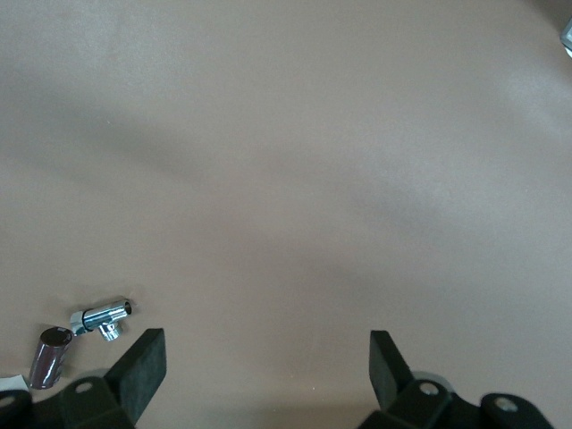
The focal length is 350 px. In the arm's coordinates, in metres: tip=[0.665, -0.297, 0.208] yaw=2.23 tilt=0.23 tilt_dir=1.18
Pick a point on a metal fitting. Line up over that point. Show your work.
Metal fitting: at (104, 317)
Going straight down, the gripper lands at: (255, 221)
Offset right in the image ≈ -0.164 m
Offset up in the image ≈ -0.093 m
Image right, in the arm's axes = (cos(yaw), sin(yaw)) = (cos(2.23), sin(2.23)) = (-0.612, 0.790)
Image up, in the arm's axes = (-sin(yaw), cos(yaw)) = (-0.790, -0.612)
Move = offset right · image right + offset up · image up = -0.164 · (-0.612, 0.790) + (-0.093) · (-0.790, -0.612) = (0.174, -0.073) m
New position = tip + move = (0.665, -0.297) + (0.174, -0.073) = (0.839, -0.370) m
Length of the move = √(0.174² + (-0.073)²) = 0.189 m
Lined up before moving (within 0.02 m)? 0.189 ≥ 0.02, so no
